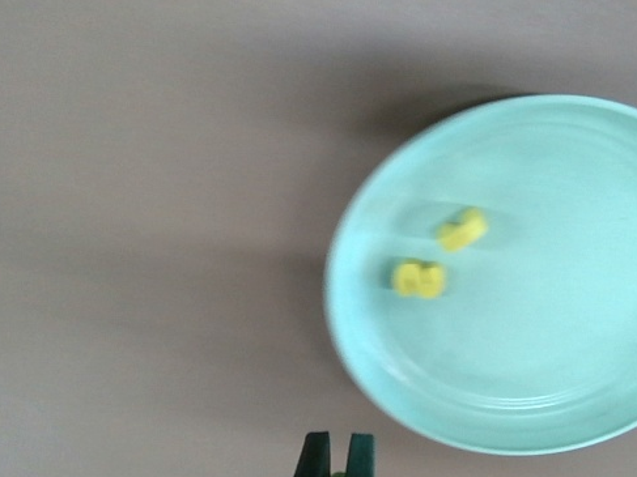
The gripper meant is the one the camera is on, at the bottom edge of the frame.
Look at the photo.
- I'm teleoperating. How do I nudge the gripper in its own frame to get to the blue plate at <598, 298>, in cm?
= 12.9 right, 3.9 up, 10.7 forward
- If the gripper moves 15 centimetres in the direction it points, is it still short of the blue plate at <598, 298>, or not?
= no
